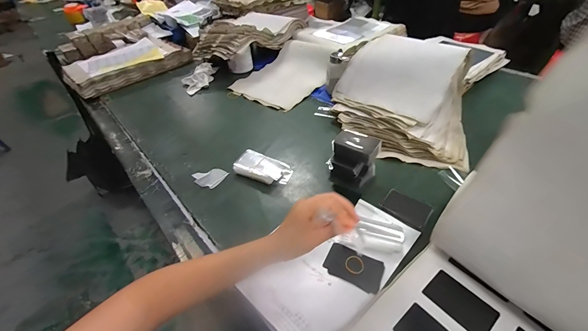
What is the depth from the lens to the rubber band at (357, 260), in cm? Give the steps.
Edge pixels: (344, 265), (364, 265)
Real size parallel to the image plane: about 3.3 cm
Size in pixels = 364 - 344 = 20 px
Focal length: about 280 px
Depth = focal length * real size / size in pixels = 280 * 3.3 / 20 = 46.2 cm
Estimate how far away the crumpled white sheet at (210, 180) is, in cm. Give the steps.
Edge pixels: (194, 182), (229, 173)
Real size parallel to the image plane: about 8.4 cm
Size in pixels = sqrt((229 - 194)^2 + (182 - 173)^2) = 36 px
Depth = focal length * real size / size in pixels = 280 * 8.4 / 36 = 65.3 cm
